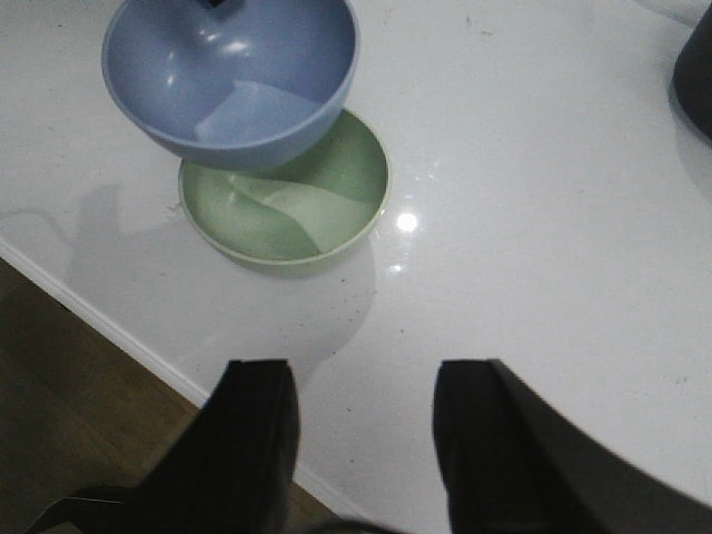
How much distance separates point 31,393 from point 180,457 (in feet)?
4.039

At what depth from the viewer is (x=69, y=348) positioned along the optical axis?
116.1 centimetres

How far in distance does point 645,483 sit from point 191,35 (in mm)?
341

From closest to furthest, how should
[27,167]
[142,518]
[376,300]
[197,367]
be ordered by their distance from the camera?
[142,518] < [197,367] < [376,300] < [27,167]

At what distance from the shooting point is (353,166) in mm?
382

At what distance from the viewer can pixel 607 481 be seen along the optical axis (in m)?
0.072

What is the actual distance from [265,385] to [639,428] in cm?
31.1

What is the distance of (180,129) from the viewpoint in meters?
0.332

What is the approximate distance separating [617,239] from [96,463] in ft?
3.368

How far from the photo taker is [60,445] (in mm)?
1066

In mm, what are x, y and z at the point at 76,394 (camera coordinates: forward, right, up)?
(1115, -557, -283)

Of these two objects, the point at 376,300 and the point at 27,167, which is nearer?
the point at 376,300

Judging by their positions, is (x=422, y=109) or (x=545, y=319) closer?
(x=545, y=319)

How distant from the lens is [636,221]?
1.327 feet

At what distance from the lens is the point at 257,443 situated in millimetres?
84

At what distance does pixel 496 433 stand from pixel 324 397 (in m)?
0.260

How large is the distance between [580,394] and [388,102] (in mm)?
266

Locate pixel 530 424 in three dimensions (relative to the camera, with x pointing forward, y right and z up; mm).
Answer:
(84, 27, -26)

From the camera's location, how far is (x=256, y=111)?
1.160ft

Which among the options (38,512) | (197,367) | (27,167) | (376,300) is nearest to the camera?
(197,367)

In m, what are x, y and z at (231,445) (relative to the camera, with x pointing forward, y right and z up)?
(0.084, -0.018, -0.029)

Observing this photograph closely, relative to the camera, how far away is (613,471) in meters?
0.074

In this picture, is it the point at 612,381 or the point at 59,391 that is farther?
the point at 59,391
